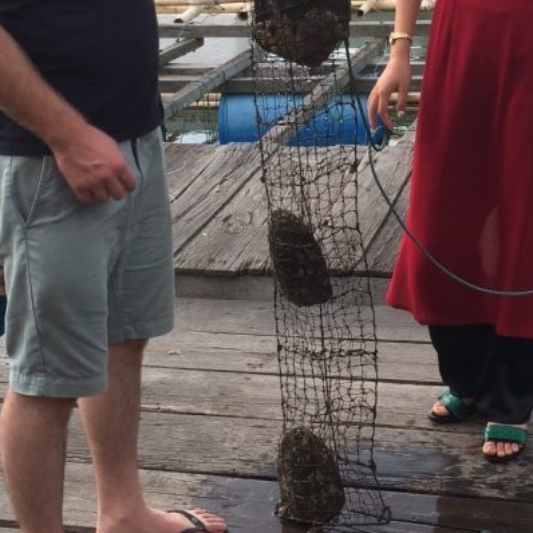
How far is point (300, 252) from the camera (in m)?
2.697
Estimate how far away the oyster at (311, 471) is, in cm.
277.0
